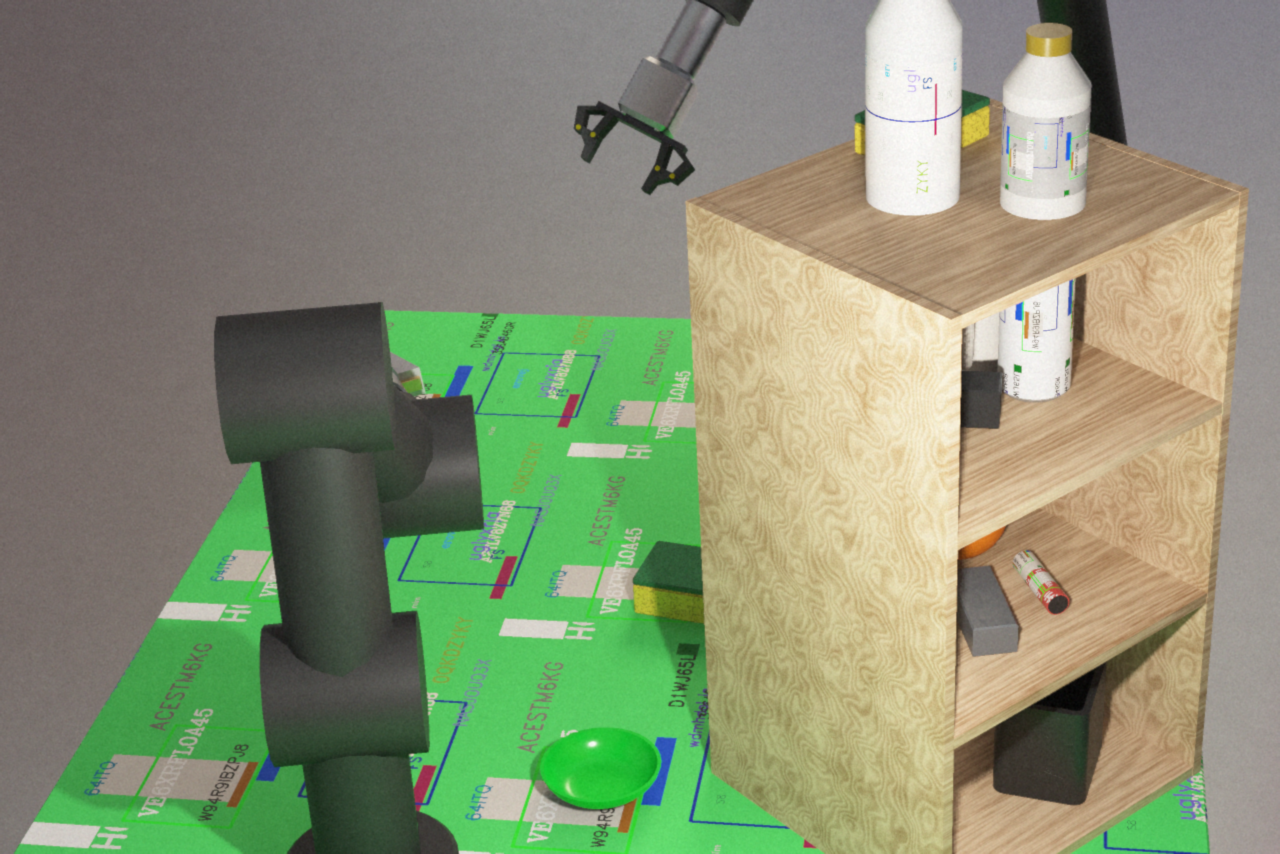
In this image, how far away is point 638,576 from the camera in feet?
6.746

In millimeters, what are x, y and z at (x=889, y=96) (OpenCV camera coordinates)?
(167, -221, 1544)

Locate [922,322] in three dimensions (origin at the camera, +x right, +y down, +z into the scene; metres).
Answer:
(0.179, -0.066, 1.460)

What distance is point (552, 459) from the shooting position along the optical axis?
2321 mm

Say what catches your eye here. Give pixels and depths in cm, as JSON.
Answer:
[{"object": "block", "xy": [984, 613], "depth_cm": 169.1}, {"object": "bin", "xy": [1053, 743], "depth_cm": 176.7}]

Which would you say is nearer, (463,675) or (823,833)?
(823,833)

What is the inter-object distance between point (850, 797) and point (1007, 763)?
0.151 meters

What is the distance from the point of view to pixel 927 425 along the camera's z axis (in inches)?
58.73

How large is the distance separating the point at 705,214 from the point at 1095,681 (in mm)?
495

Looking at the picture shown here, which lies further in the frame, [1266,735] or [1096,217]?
[1266,735]

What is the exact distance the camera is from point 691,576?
6.731 feet

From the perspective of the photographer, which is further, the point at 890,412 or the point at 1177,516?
the point at 1177,516

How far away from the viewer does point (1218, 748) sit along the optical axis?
10.690 feet

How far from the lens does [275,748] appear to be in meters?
1.622

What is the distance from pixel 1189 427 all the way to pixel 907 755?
30.9 cm

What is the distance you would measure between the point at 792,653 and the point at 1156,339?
1.160 ft

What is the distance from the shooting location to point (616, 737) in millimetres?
1882

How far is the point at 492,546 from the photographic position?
2.182 meters
